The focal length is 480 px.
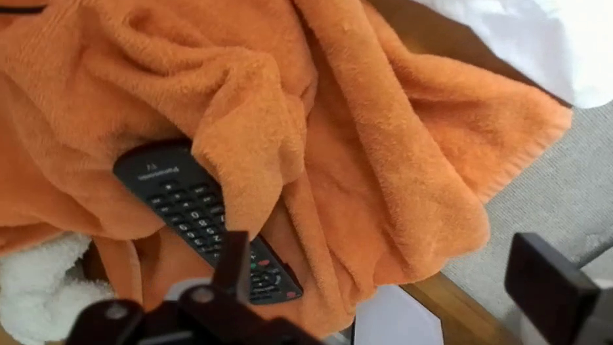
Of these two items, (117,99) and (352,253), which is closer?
(117,99)

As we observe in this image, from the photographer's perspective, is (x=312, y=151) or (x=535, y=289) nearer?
(x=535, y=289)

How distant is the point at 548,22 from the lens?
277 millimetres

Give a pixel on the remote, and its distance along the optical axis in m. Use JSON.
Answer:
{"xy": [193, 223], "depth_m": 0.311}

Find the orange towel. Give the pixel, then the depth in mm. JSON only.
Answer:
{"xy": [256, 115], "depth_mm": 247}

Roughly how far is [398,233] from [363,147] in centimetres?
8.0

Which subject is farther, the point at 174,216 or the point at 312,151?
the point at 312,151

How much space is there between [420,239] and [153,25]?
0.232 meters

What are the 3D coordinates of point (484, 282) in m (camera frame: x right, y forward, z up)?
(0.483, 1.323, -0.301)

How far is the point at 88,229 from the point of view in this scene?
12.88 inches

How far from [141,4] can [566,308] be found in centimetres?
22.7

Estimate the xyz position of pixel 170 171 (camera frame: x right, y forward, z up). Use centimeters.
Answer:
(-7.7, 27.0, 0.0)

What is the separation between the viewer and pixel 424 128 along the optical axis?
31.3 centimetres

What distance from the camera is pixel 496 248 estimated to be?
1.276 m

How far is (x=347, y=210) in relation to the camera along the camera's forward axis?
0.381 meters

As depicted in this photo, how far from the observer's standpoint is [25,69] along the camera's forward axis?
0.242 m

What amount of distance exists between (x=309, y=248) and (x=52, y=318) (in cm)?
21.5

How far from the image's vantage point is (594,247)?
125.1 centimetres

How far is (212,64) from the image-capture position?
0.239 m
